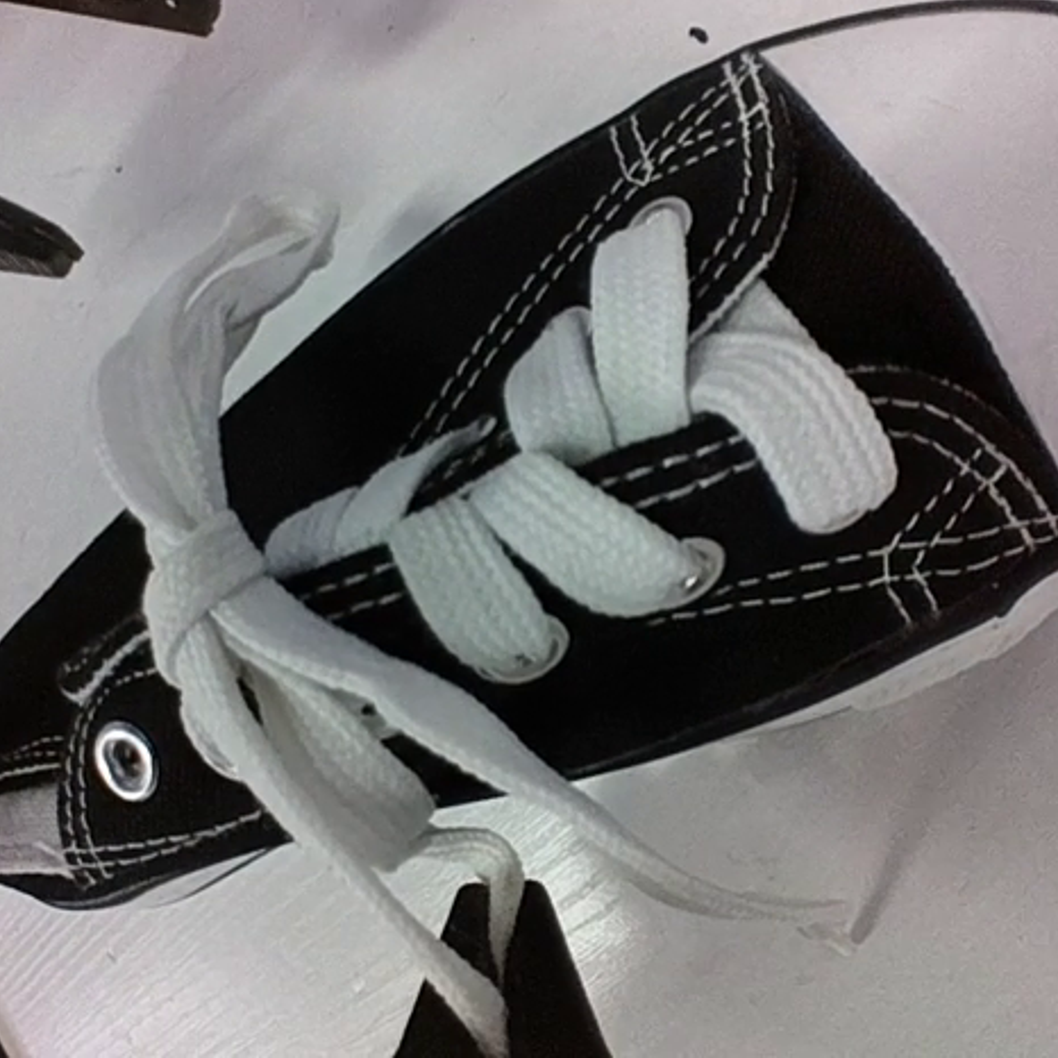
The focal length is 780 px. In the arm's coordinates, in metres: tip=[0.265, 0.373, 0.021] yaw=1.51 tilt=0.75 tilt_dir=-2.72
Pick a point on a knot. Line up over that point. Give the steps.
Knot: at (185, 586)
Going straight down, the gripper lands at: (578, 863)
Gap right in the picture ≈ -0.014 m
Gap up in the picture ≈ 0.038 m
Picture right, in the arm's axes = (cos(yaw), sin(yaw)) = (cos(1.51), sin(1.51)) = (0.061, 0.998)
Picture up, in the arm's axes = (-sin(yaw), cos(yaw)) = (-0.998, 0.061)
Move = gap right · picture right + gap up · picture up = -0.014 · (0.061, 0.998) + 0.038 · (-0.998, 0.061) = (-0.039, -0.012) m
Goal = tip + move = (0.265, 0.373) + (-0.039, -0.012) = (0.226, 0.361) m
Length of the move = √((-0.039)² + (-0.012)²) = 0.041 m
Already lined up (within 0.02 m)? 0.041 ≥ 0.02, so no
